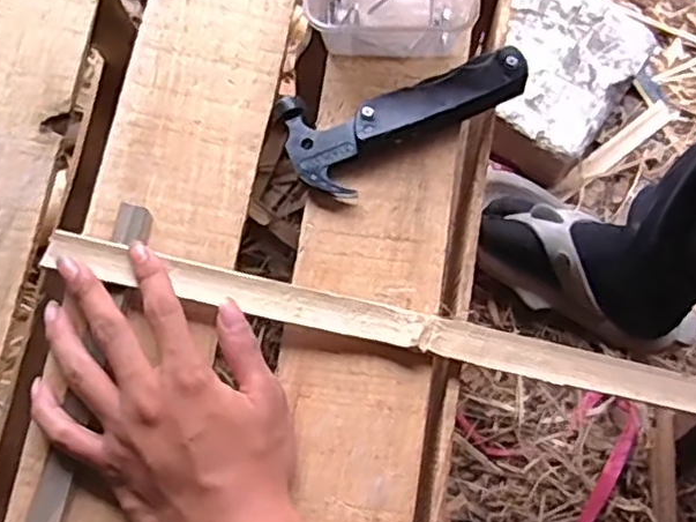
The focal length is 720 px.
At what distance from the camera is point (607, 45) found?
31.19 inches

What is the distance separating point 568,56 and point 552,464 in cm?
44.1

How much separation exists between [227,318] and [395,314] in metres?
0.096

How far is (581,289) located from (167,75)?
46.4cm

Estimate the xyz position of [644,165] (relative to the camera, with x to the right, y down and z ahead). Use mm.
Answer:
(349, -111, 833)

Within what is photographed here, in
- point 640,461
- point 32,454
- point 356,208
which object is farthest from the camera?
point 640,461

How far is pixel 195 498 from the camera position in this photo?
36.4cm

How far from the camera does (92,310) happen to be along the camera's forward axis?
0.401 m

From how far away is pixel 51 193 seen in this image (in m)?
0.765

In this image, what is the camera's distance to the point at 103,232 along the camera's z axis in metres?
0.437

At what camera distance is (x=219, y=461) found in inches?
14.47

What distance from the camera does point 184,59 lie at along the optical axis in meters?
0.473

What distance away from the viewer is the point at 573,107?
0.777 m

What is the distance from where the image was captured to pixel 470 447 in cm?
73.5

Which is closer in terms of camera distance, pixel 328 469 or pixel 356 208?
pixel 328 469

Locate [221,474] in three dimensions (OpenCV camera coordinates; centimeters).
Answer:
(-6.4, 10.9, 36.5)

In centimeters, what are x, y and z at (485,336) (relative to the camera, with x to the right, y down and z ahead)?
(8.2, 4.5, 41.9)

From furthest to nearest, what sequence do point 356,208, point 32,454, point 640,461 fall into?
point 640,461
point 356,208
point 32,454

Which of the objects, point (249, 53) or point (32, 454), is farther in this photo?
point (249, 53)

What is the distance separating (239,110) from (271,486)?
235 millimetres

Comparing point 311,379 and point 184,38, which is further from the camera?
point 184,38

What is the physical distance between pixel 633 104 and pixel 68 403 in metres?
0.737

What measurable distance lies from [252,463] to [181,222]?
0.155m
